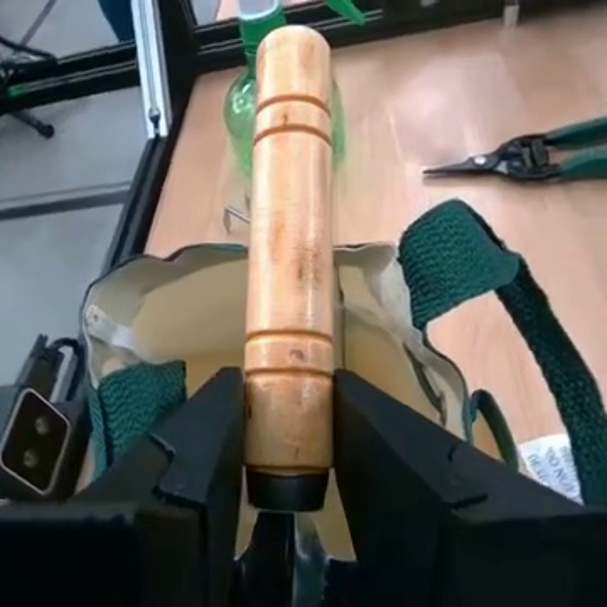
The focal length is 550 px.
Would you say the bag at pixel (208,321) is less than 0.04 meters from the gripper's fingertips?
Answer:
no
